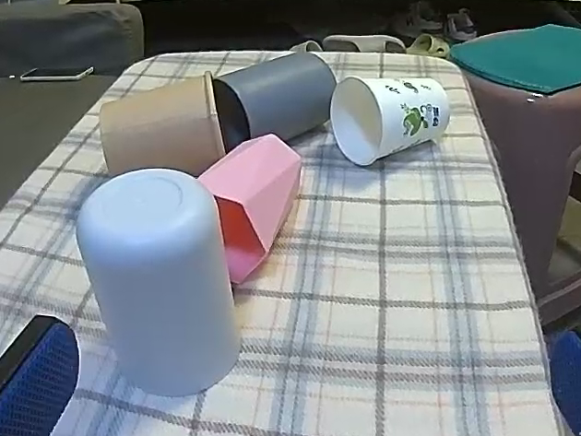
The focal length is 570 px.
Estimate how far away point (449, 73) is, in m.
0.619
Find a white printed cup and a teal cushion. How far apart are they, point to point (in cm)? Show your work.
White printed cup: at (381, 116), depth ≈ 42.2 cm
Teal cushion: at (550, 57), depth ≈ 77.3 cm
Difference in the image plane ≈ 31.7 cm
Depth difference = 77.3 - 42.2 = 35.1 cm
Straight-line distance = √(difference in the image plane² + depth difference²) = √(31.7² + 35.1²) = 47.3 cm
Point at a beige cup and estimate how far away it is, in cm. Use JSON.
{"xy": [156, 128], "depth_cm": 39.2}
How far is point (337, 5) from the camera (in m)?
2.186
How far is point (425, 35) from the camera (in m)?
2.007
